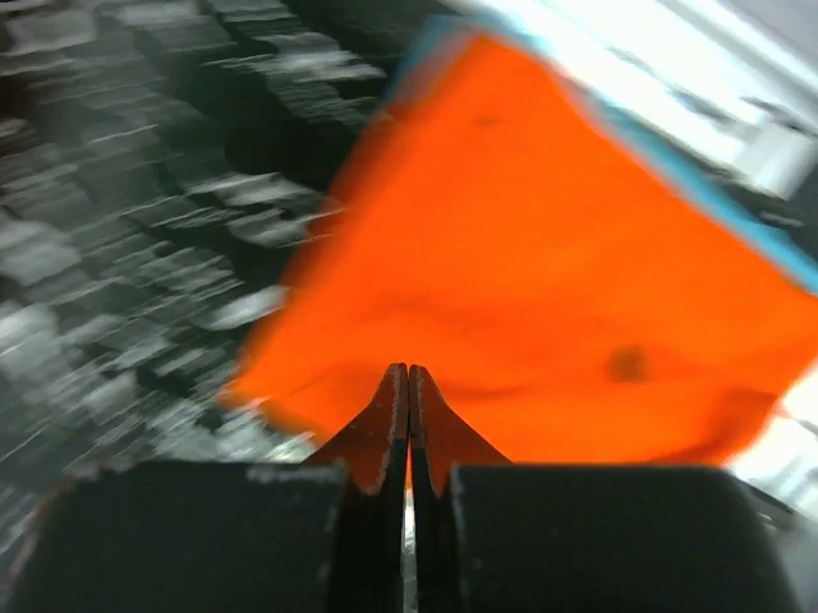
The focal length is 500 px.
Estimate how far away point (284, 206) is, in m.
0.245
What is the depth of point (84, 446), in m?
0.294
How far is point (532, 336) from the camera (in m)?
0.243
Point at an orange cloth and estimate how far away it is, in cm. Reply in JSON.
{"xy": [509, 254], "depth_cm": 23.1}
